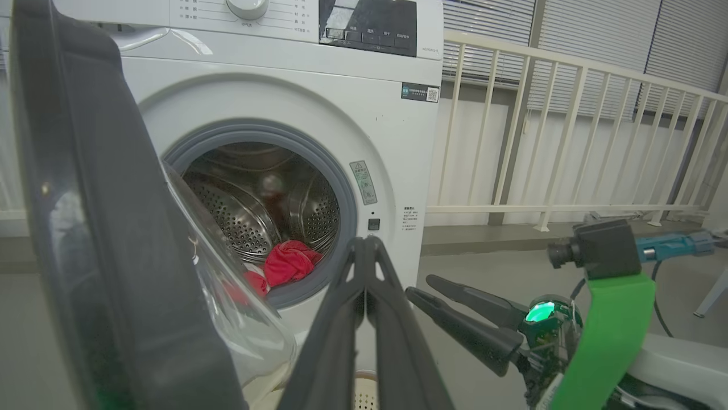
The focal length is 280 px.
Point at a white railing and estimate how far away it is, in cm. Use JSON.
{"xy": [605, 201], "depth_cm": 162.0}
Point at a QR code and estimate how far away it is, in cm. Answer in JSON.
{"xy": [433, 91], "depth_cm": 43.7}
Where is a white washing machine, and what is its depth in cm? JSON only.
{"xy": [309, 78], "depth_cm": 39.4}
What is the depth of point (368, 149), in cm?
45.4
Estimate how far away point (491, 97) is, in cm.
143.0
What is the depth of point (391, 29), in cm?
39.8
